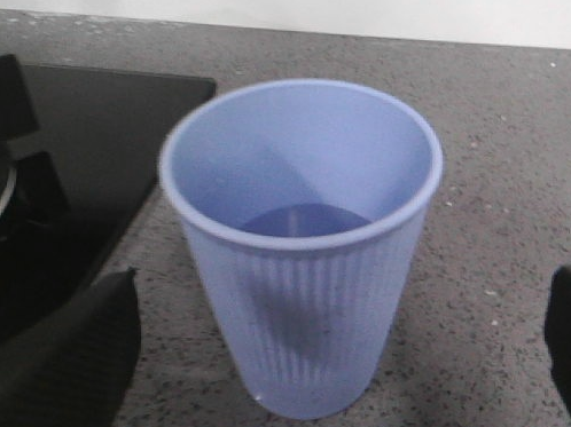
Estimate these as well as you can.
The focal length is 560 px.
Q1. Say how far the tool tip is from the light-blue cup @ 298,183. Give it in metres. Just the number.
A1. 0.101

